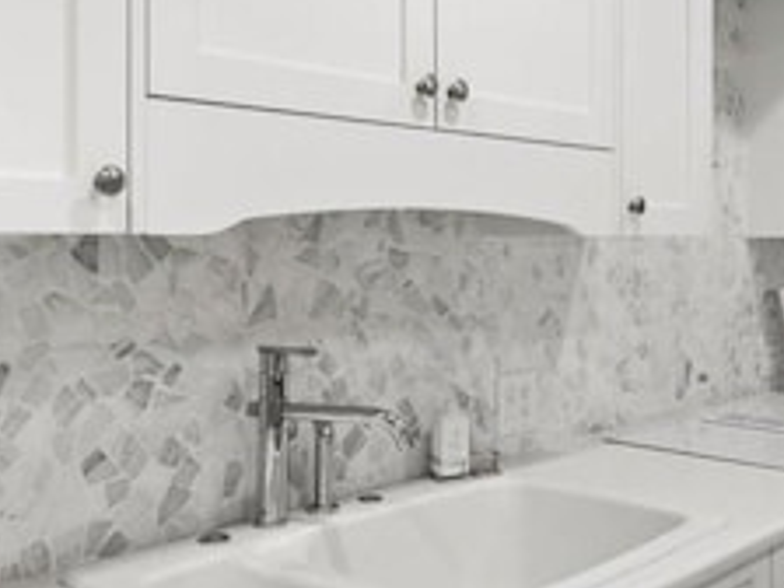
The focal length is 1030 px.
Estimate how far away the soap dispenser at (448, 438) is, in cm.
194.9
